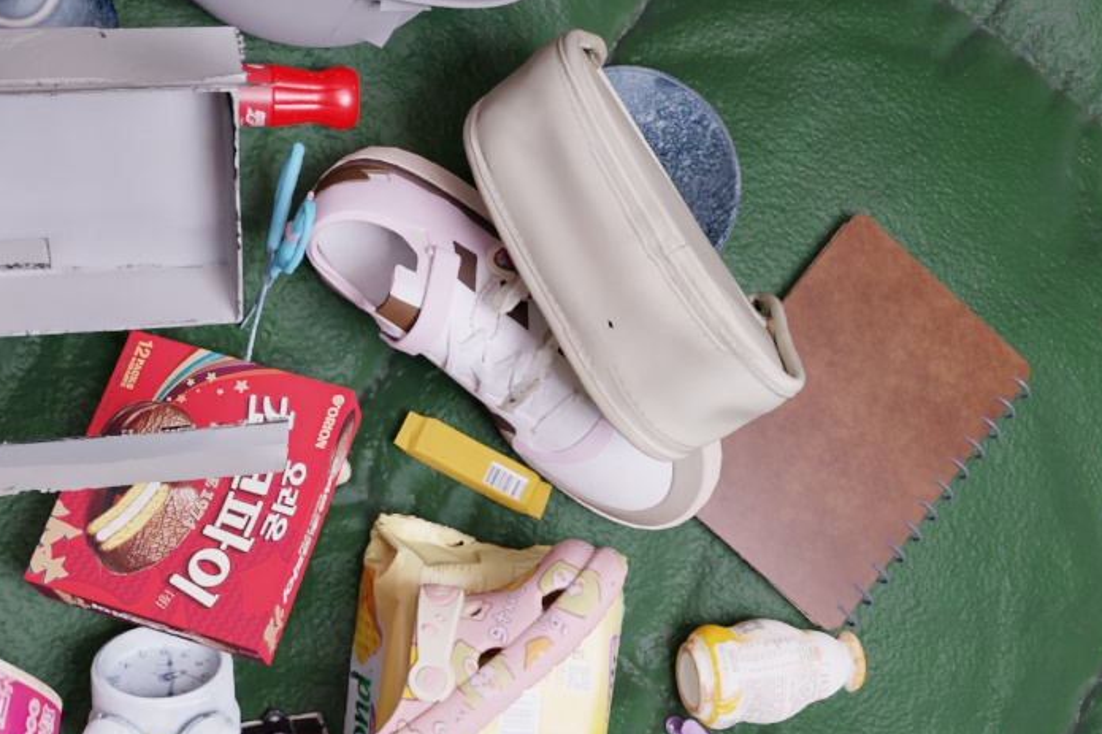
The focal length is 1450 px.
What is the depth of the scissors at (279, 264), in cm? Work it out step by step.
Edge pixels: (297, 142), (250, 361)
Real size across the line of sight ≈ 12.6 cm
Apparent size = √((297 − 250)² + (361 − 142)²) = 224 px
Depth = focal length × real size / apparent size = 1450 × 12.6 / 224 = 81.6 cm
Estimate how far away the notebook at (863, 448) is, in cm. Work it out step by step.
Edge pixels: (948, 288), (742, 559)
Real size across the line of sight ≈ 21.8 cm
Apparent size = √((948 − 742)² + (559 − 288)²) = 340 px
Depth = focal length × real size / apparent size = 1450 × 21.8 / 340 = 93.0 cm
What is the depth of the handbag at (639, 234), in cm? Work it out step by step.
Edge pixels: (503, 79), (737, 430)
Real size across the line of sight ≈ 22.8 cm
Apparent size = √((737 − 503)² + (430 − 79)²) = 422 px
Depth = focal length × real size / apparent size = 1450 × 22.8 / 422 = 78.3 cm
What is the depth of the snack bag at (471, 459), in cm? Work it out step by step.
Edge pixels: (401, 425), (547, 504)
Real size across the line of sight ≈ 10.0 cm
Apparent size = √((547 − 401)² + (504 − 425)²) = 166 px
Depth = focal length × real size / apparent size = 1450 × 10.0 / 166 = 87.3 cm
